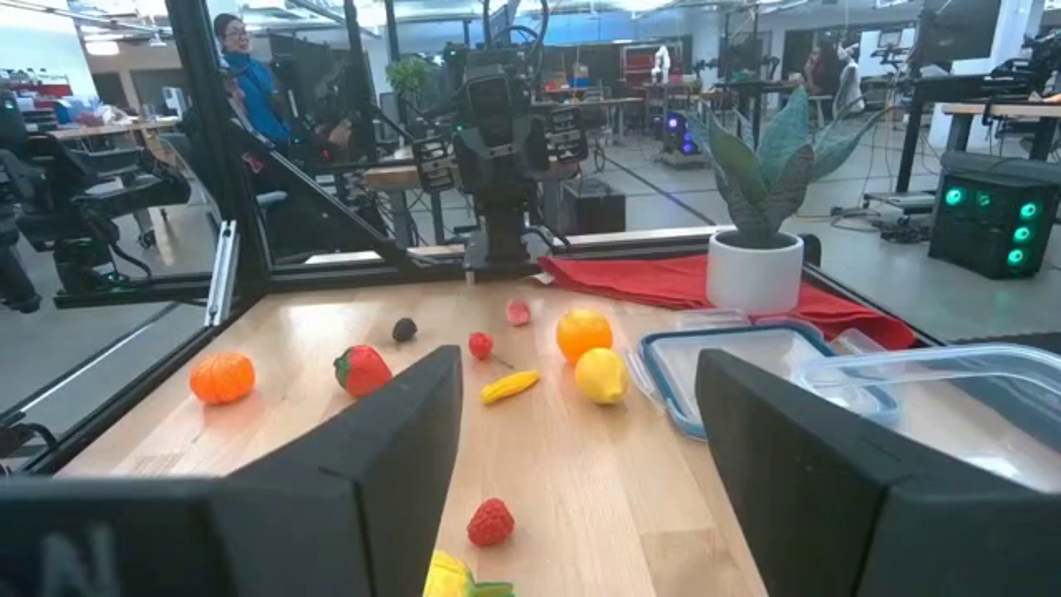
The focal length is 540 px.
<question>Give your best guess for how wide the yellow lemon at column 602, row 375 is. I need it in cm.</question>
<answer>roughly 4.1cm</answer>
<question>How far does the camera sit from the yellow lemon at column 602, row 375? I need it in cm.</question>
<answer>roughly 42.9cm</answer>
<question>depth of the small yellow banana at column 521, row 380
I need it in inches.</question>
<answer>roughly 18.6in</answer>
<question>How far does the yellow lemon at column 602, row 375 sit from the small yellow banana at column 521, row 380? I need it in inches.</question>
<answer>roughly 3.1in</answer>
